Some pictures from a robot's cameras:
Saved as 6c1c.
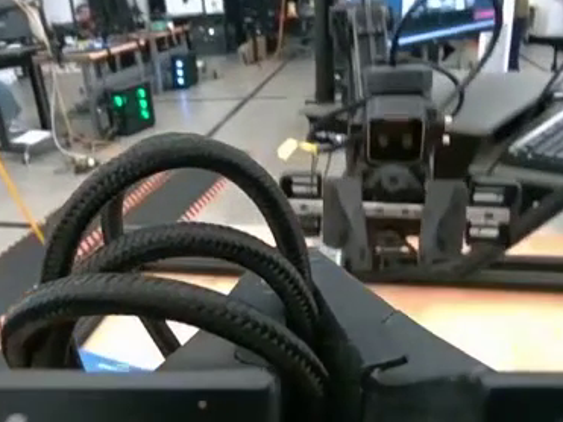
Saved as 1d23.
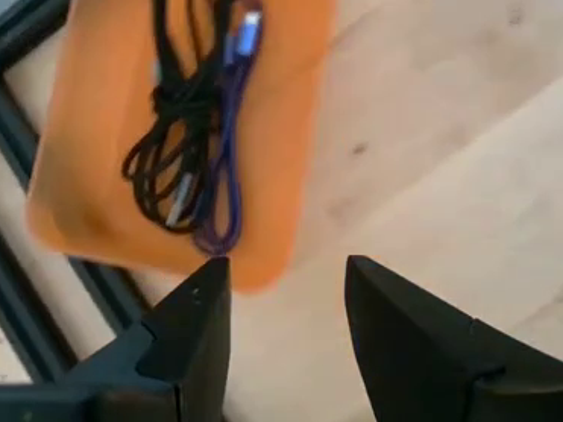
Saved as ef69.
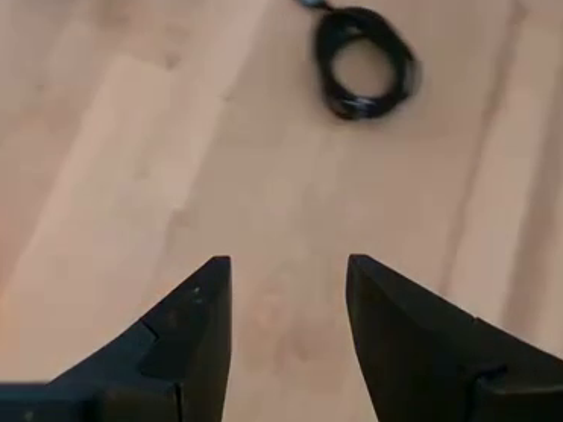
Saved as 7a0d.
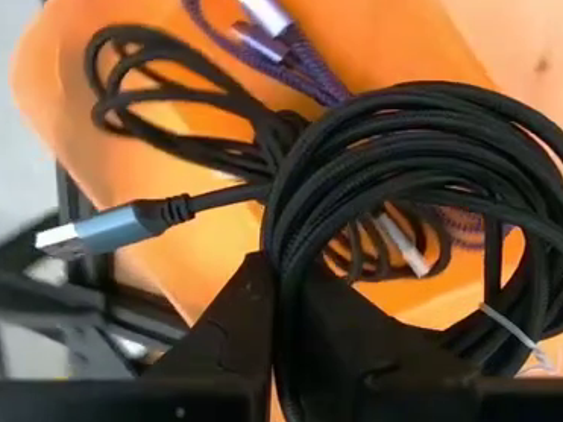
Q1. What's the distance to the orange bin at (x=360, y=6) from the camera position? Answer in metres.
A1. It's roughly 0.18 meters from the lens.

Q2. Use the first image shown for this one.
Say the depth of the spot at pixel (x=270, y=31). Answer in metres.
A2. 6.99 meters or so.

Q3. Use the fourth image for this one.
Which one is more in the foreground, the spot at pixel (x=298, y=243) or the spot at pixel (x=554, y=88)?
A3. the spot at pixel (x=298, y=243)

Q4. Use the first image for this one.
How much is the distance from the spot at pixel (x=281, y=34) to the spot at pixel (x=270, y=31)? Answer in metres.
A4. Approximately 0.19 meters.

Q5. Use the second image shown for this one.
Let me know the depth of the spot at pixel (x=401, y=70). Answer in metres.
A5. About 0.28 meters.

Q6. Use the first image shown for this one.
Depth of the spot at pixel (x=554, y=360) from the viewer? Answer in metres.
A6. The camera is 0.60 meters from the spot at pixel (x=554, y=360).

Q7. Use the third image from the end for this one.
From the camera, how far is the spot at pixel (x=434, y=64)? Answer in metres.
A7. 0.28 meters from the camera.

